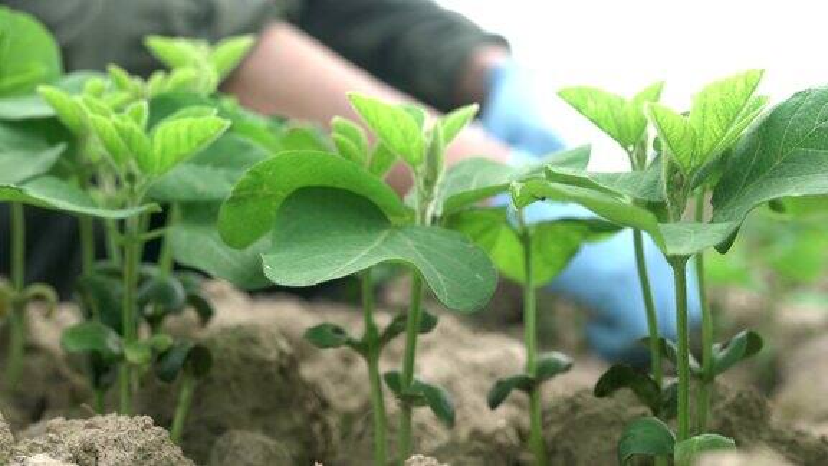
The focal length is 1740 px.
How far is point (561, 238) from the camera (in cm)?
65.7
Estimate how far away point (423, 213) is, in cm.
58.1
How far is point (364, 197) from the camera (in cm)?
57.0
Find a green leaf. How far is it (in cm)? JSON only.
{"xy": [368, 243], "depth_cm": 54.0}
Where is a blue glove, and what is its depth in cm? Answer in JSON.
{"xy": [617, 288], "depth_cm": 114.5}
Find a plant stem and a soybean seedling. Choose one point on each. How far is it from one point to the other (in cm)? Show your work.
Plant stem: at (706, 331), depth ≈ 56.8 cm
Soybean seedling: at (638, 157), depth ≈ 57.7 cm
Gap in the image plane ≈ 6.1 cm
Depth gap = 57.7 - 56.8 = 0.9 cm
Total distance = √(gap in the image plane² + depth gap²) = √(6.1² + 0.9²) = 6.2 cm
